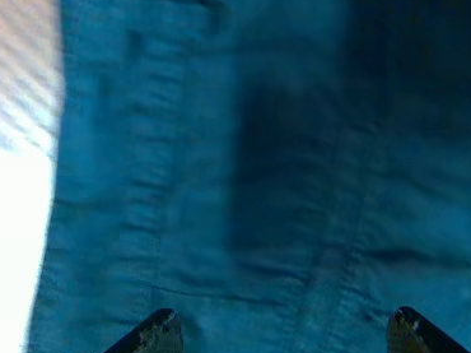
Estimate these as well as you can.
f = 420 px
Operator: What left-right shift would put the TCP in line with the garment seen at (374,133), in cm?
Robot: Right: 4.0 centimeters.
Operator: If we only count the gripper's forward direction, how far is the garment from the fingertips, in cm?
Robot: ~10.1 centimeters.
